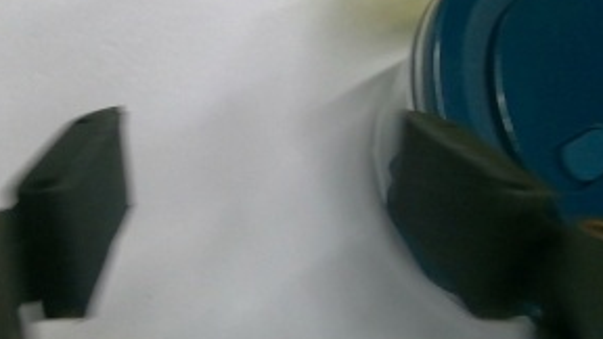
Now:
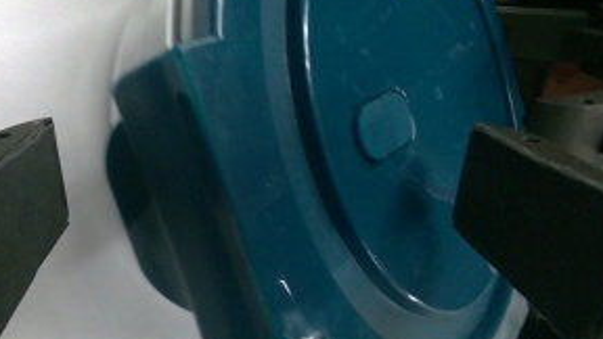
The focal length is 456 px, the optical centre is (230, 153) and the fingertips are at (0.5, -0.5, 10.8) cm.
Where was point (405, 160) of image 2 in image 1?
out of view
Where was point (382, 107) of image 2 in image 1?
[584, 143]
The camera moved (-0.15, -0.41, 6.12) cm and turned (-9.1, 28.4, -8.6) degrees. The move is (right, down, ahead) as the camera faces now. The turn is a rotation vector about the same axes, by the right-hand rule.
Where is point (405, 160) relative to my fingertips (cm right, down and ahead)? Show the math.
In image 1: out of view, so can't triangulate
Depth: about 9.7 cm
Right of the camera = (x - centre x) * depth / focal length = (405 - 230) * 9.7 / 456 = 3.7 cm
Down from the camera = (y - centre y) * depth / focal length = (160 - 153) * 9.7 / 456 = 0.1 cm
Offset = (right, down, depth) - fingertips = (3.7, 0.1, 9.7) - (0.5, -0.5, 10.8) = (3.2, 0.6, -1.1) cm
Is that point where the fingertips would close? maybe
